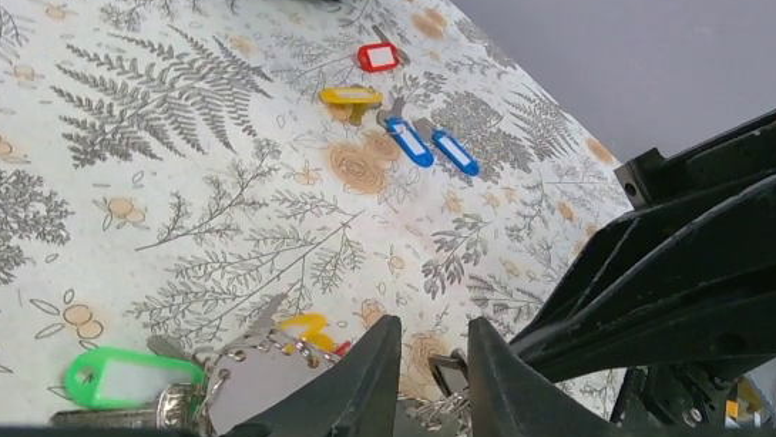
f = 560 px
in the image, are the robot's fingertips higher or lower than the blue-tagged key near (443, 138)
lower
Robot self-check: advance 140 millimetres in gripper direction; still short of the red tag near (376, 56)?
yes
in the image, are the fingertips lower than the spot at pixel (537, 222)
yes
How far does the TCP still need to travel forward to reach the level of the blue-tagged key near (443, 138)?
28.1 centimetres
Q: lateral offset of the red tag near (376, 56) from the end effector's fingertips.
left by 5.2 centimetres
